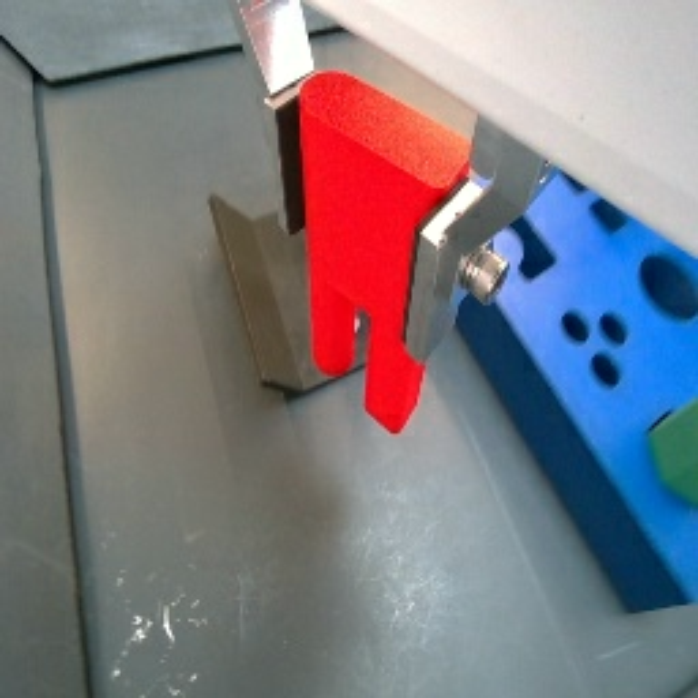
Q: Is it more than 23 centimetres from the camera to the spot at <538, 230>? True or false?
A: true
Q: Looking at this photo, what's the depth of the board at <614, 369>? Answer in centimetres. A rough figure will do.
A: 27 centimetres
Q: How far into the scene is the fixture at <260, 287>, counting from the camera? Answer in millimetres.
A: 301 millimetres
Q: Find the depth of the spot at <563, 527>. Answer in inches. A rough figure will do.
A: 11 inches
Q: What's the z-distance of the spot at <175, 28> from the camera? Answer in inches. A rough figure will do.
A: 16 inches
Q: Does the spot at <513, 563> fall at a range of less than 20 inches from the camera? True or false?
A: true
